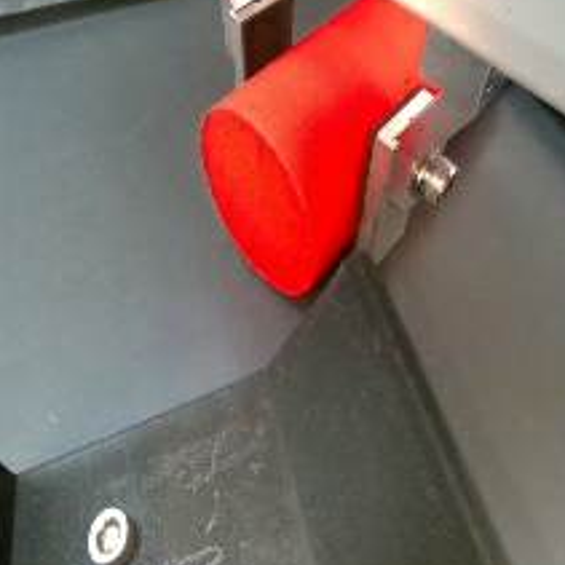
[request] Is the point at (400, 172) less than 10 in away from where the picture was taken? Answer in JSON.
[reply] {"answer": true}
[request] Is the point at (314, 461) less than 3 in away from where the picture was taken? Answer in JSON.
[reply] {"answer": false}
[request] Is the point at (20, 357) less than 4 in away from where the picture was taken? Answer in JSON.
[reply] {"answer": false}
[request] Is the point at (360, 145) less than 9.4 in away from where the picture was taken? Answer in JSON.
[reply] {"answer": true}
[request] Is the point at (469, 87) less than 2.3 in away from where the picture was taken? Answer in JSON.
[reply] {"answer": false}
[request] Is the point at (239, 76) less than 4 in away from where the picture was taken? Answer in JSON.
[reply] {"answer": false}
